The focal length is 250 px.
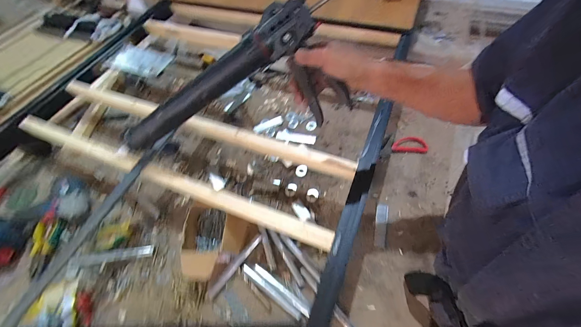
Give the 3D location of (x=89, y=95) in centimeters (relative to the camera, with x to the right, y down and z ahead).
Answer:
(-59.8, -20.3, 73.7)

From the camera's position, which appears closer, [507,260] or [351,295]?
[507,260]

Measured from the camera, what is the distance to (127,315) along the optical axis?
506 millimetres

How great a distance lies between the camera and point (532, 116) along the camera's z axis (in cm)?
27.6

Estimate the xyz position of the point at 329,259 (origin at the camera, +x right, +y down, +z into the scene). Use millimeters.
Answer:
(69, 166, 431)

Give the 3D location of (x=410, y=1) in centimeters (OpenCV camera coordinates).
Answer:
(41.4, -56.0, 85.6)

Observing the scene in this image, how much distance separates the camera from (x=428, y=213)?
1.931 feet

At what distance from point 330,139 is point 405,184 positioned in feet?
0.775

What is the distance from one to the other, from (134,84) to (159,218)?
0.584m

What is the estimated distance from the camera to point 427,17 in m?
0.979

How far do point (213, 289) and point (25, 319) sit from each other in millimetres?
389

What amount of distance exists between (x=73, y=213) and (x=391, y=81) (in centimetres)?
77.0

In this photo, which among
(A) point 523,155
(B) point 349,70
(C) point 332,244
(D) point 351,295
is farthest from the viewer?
(D) point 351,295

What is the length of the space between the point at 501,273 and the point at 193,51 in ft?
3.599

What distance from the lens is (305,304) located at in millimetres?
498

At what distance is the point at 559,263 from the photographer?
0.607 feet

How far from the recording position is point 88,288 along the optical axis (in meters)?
0.557

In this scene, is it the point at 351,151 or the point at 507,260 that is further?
the point at 351,151

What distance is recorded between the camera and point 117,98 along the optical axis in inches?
28.10

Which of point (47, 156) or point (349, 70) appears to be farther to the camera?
point (47, 156)

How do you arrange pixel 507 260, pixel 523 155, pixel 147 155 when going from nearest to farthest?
pixel 507 260, pixel 523 155, pixel 147 155

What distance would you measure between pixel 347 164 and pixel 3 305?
798mm

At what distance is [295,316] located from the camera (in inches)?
19.18
